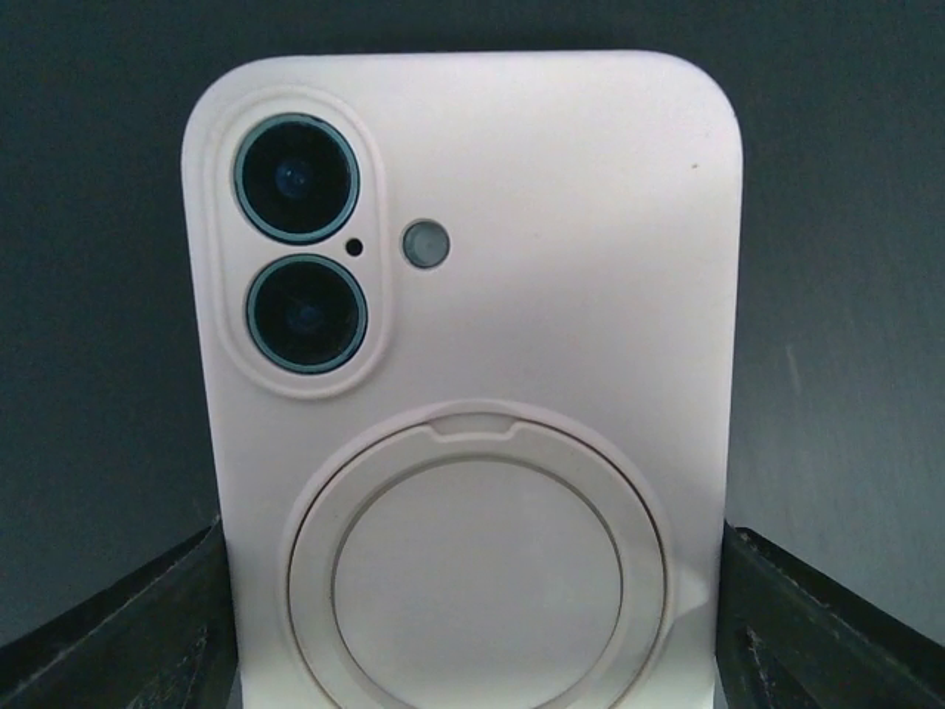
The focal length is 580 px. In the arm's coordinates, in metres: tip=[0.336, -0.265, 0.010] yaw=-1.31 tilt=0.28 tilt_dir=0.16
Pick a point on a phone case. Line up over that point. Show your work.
Phone case: at (474, 513)
Spot straight below the gripper: (478, 558)
Offset right in the picture ≈ -0.001 m
Offset up in the picture ≈ 0.012 m
Picture right, in the arm's axes = (cos(yaw), sin(yaw)) = (cos(-1.31), sin(-1.31)) = (0.258, -0.966)
Picture up, in the arm's axes = (-sin(yaw), cos(yaw)) = (0.966, 0.258)
Move = offset right * picture right + offset up * picture up = -0.001 * (0.258, -0.966) + 0.012 * (0.966, 0.258) = (0.011, 0.004) m
Target = tip + move = (0.336, -0.265) + (0.011, 0.004) = (0.347, -0.261) m
Length of the move = sqrt(0.011^2 + 0.004^2) = 0.012 m
Lined up already (within 0.02 m)? 0.012 < 0.02, so yes
